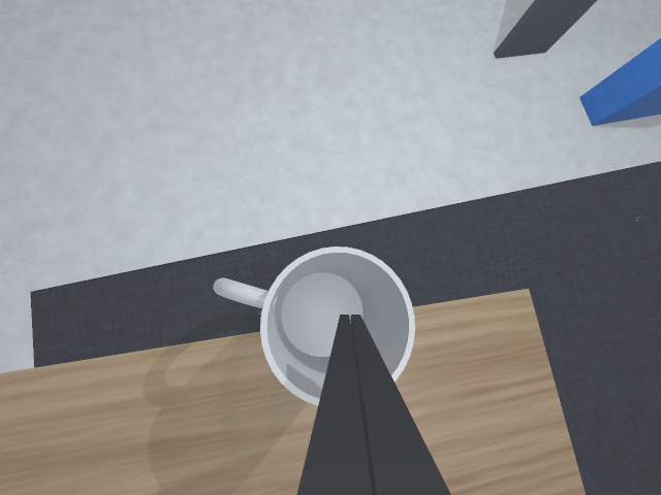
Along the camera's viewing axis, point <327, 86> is 116.1 cm out.
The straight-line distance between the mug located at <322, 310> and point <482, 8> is 185.7 cm.
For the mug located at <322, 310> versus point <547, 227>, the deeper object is point <547, 227>.
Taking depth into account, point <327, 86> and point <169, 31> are 69.7 cm apart.
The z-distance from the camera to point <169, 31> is 112.7 cm.
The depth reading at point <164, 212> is 97.9 cm.
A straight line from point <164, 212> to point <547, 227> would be 109.3 cm long.
